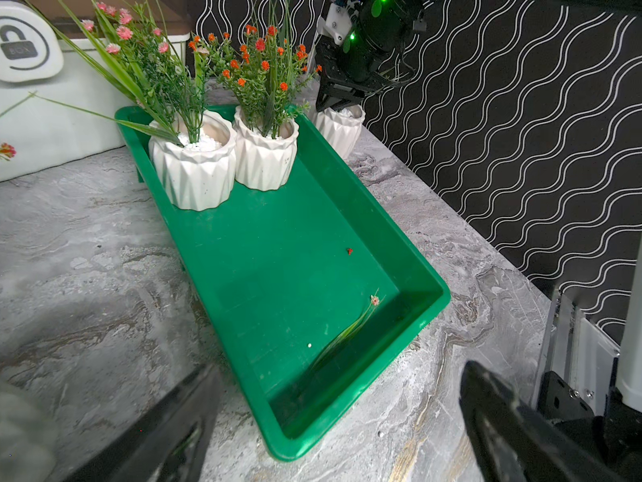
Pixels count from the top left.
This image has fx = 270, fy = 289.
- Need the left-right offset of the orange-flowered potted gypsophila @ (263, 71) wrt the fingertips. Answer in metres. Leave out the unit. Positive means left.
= 0.084
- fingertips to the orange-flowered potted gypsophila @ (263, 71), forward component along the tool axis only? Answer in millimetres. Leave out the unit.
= 265
